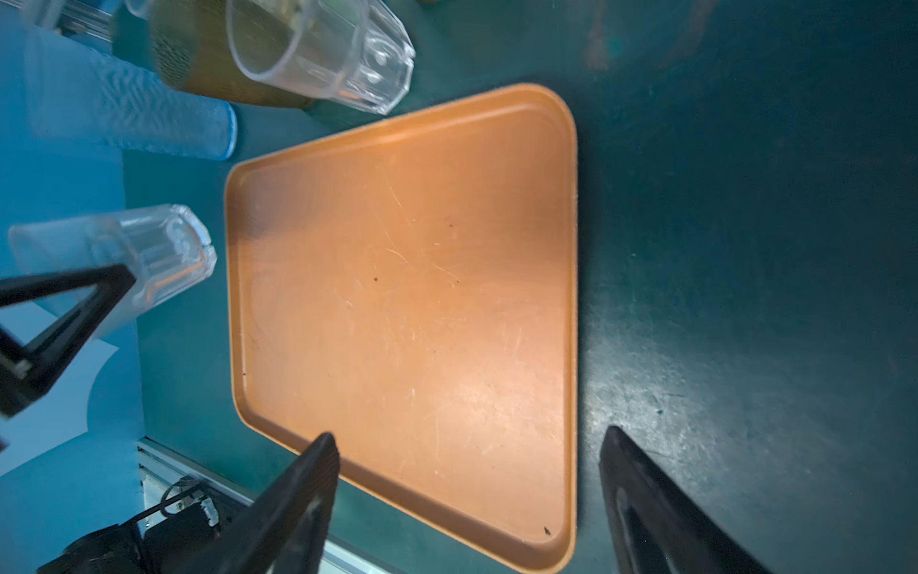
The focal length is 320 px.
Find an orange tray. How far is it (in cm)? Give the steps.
Pixel: (403, 228)
Edges: (400, 117), (401, 509)
Apparent size = sqrt((401 - 400)^2 + (509 - 117)^2) = 392 px
Physical size ≈ 27.4 cm
Distance from the camera = focal length * physical size / apparent size = 320 * 27.4 / 392 = 22.4 cm
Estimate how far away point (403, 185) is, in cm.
24.2
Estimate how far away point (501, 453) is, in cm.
20.9
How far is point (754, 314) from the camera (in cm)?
14.5
